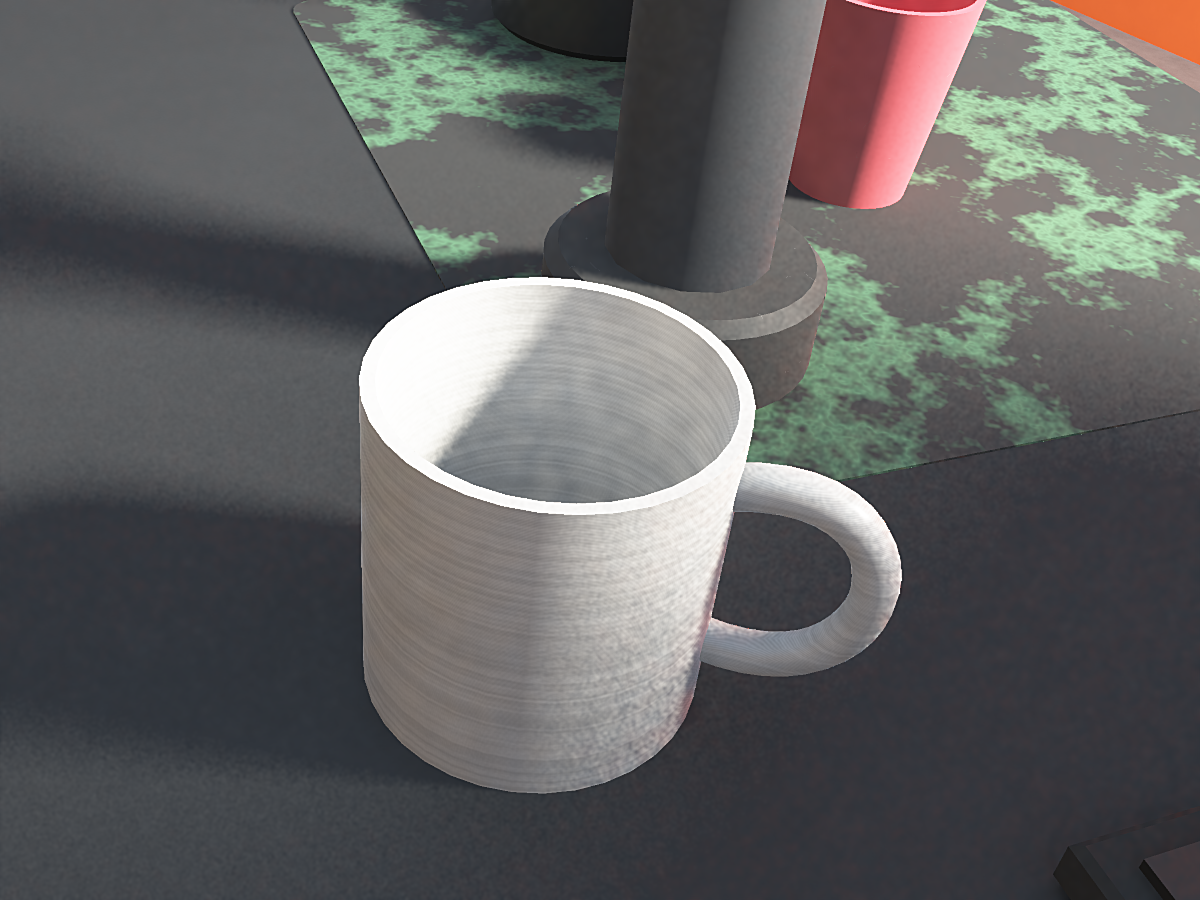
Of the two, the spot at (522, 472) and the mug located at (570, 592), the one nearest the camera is the mug located at (570, 592).
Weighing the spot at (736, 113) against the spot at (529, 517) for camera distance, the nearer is the spot at (529, 517).
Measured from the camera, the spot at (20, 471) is 13.4 inches away.
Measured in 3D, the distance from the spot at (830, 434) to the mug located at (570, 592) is 6.5 inches.
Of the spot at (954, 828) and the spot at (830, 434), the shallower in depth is the spot at (954, 828).
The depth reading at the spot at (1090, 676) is 12.8 inches.
